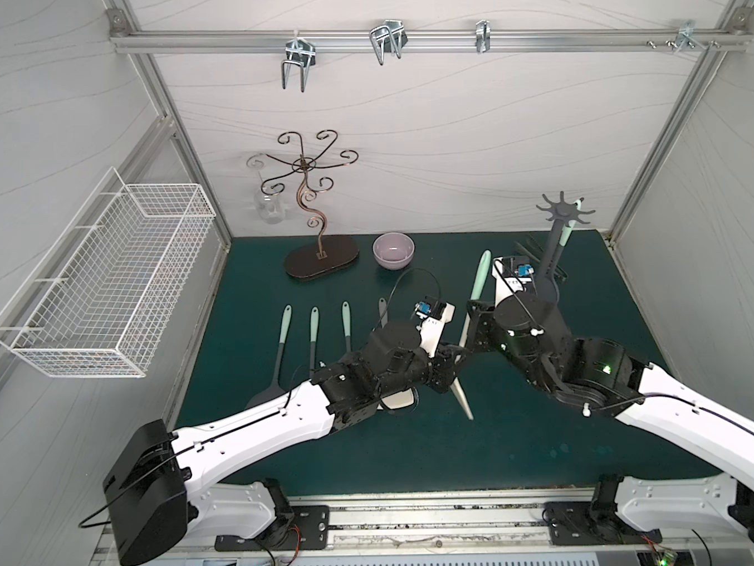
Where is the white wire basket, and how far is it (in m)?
(100, 297), 0.695 m
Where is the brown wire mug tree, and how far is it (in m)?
(328, 257), 1.159 m
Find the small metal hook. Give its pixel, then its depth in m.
(483, 40), 0.795 m
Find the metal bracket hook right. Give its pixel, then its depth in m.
(685, 37), 0.786 m
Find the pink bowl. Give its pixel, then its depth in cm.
(393, 251), 114.3 cm
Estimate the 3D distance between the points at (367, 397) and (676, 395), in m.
0.366
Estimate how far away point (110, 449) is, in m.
0.766
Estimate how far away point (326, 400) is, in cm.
53.3
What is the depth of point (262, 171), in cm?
93.9
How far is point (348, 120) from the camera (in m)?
0.967
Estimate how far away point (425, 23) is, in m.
0.814
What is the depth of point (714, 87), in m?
0.893
